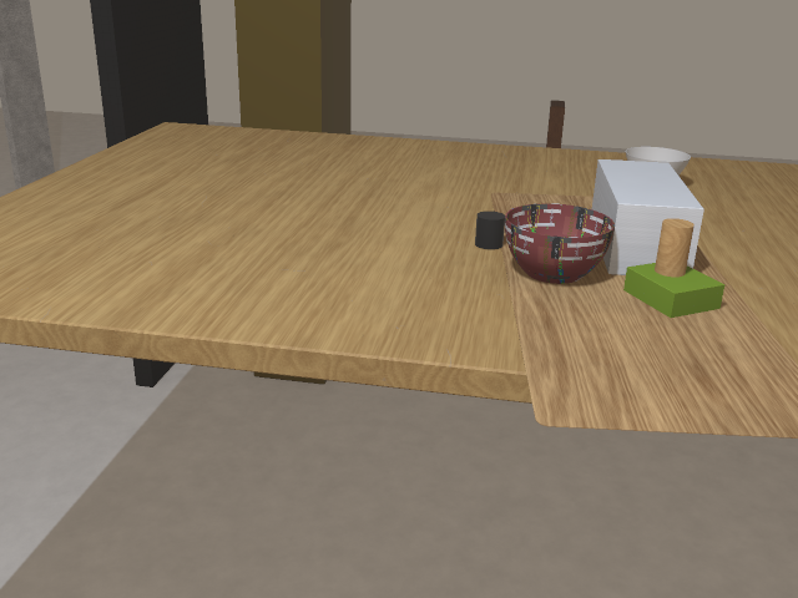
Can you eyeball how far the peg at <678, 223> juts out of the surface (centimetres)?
Roughly 5.1 cm

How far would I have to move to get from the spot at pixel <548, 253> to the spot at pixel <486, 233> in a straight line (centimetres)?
Roughly 13.1 cm

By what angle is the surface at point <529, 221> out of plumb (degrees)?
Roughly 11°

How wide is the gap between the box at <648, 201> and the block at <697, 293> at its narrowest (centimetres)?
Roughly 1.1 cm

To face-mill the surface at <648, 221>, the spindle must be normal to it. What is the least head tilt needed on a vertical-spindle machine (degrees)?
Roughly 90°

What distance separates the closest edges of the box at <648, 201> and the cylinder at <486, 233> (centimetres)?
Roughly 11.2 cm

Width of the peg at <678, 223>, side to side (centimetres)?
Roughly 3.0 cm

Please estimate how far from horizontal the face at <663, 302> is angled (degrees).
Roughly 90°

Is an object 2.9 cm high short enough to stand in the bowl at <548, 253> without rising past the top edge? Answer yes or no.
Yes

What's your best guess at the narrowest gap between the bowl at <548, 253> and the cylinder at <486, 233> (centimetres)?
Roughly 3.3 cm

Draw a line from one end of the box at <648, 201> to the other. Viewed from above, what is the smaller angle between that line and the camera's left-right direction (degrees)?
Roughly 84°

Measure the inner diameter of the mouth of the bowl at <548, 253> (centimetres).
Roughly 10.9 cm

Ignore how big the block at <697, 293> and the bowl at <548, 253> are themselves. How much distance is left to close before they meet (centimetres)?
Roughly 2.6 cm

